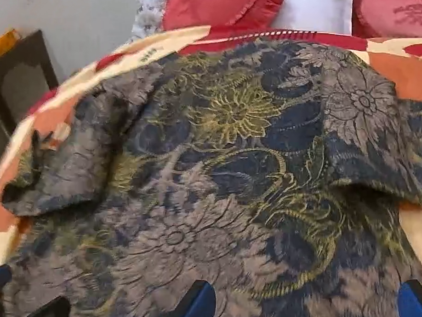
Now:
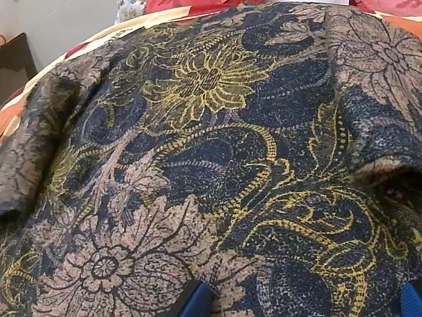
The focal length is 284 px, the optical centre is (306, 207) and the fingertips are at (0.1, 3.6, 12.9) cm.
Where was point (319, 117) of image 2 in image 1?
[313, 146]
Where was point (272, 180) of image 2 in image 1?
[283, 186]
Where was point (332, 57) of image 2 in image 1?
[322, 106]
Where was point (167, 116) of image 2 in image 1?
[209, 138]
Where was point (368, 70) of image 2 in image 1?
[344, 118]
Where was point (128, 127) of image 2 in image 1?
[179, 143]
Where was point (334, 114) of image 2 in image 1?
[323, 144]
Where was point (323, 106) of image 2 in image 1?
[316, 138]
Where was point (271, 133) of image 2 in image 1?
[282, 156]
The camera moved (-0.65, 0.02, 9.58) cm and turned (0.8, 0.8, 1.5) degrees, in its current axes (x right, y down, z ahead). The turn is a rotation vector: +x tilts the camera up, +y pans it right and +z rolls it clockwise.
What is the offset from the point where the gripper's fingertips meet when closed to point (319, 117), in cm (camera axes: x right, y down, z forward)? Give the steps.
In image 1: (313, 146)
Lens distortion: small
Without the rotation = (313, 146) rotated by (-0.8, -0.8, -1.5) degrees = (307, 150)
Disparity in y = 150 - 117 = 33 px
Pixels from centre = 150 - 207 = -57 px
Depth = (focal length × move down - pixels from centre × move ahead) / disparity = (284 × 0.02 - (-57) × 9.58) / 33 = (5.68 - (-546.06)) / 33 = 551.74 / 33 = 16.7 cm
Right of the camera ≈ 0.8 cm
Down from the camera ≈ -5.5 cm
Offset = (right, down, depth) - fingertips = (0.8, -5.5, 16.7) - (0.1, 3.6, 12.9) = (0.7, -9.1, 3.8) cm
If I closed now, would that point be between the fingertips? no
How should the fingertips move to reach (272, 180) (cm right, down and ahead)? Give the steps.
In image 1: (283, 186)
Lens distortion: small
Without the rotation = (283, 186) rotated by (-0.8, -0.8, -1.5) degrees = (279, 191)
Disparity in y = 191 - 180 = 11 px
Pixels from centre = 191 - 207 = -16 px
Depth = (focal length × move down - pixels from centre × move ahead) / disparity = (284 × 0.02 - (-16) × 9.58) / 11 = (5.68 - (-153.28)) / 11 = 158.96 / 11 = 14.5 cm
Right of the camera = (x - centre x) × depth / focal length = (272 - 306) × 14.5 / 284 = -1.7 cm
Down from the camera = (y - centre y) × depth / focal length = (180 - 207) × 14.5 / 284 = -1.4 cm
Offset = (right, down, depth) - fingertips = (-1.7, -1.4, 14.5) - (0.1, 3.6, 12.9) = (-1.8, -5.0, 1.6) cm
If I closed now, would that point be between the fingertips? no
